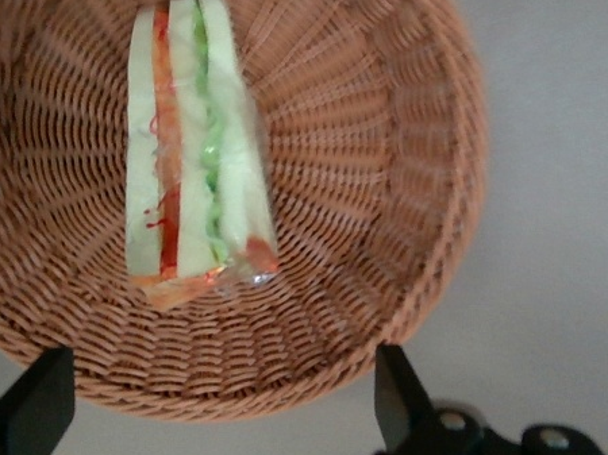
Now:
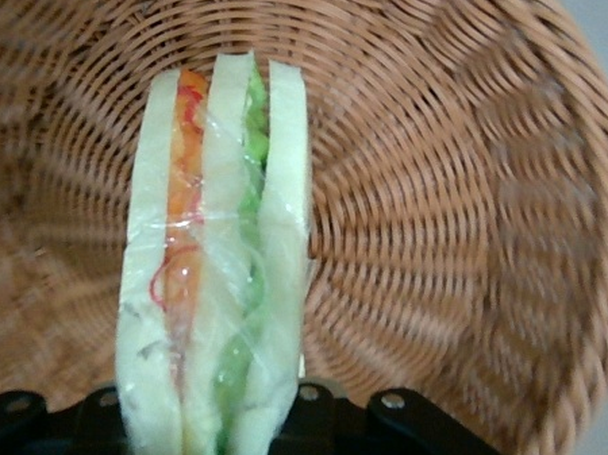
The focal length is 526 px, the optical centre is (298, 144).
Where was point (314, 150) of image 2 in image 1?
[244, 71]
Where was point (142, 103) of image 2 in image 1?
[106, 40]
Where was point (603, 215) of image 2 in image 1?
[453, 100]
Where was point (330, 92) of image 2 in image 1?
[253, 26]
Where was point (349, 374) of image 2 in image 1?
[287, 257]
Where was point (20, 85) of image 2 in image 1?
[5, 31]
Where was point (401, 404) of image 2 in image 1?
on the gripper
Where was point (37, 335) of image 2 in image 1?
[26, 240]
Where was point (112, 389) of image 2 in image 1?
on the gripper
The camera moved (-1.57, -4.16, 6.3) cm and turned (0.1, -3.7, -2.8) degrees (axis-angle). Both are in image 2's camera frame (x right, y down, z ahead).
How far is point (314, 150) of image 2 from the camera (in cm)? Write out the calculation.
In image 1: (244, 71)
Lens distortion: small
Without the rotation = (244, 71) rotated by (-0.1, 3.7, 2.8) degrees = (282, 71)
Shift in y = 71 - 150 = -79 px
Pixels from centre = 71 - 144 = -73 px
Depth = (focal length · move down - pixels from centre · move ahead) / shift = (526 · (-4.16) - (-73) · 6.3) / (-79) = (-2188.16 - (-459.9)) / (-79) = -1728.26 / (-79) = 21.9 cm
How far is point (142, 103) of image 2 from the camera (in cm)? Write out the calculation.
In image 1: (106, 40)
Lens distortion: small
Without the rotation = (106, 40) rotated by (-0.1, 3.7, 2.8) degrees = (149, 35)
Shift in y = 35 - 103 = -68 px
Pixels from centre = 35 - 144 = -109 px
Depth = (focal length · move down - pixels from centre · move ahead) / shift = (526 · (-4.16) - (-109) · 6.3) / (-68) = (-2188.16 - (-686.7)) / (-68) = -1501.46 / (-68) = 22.1 cm
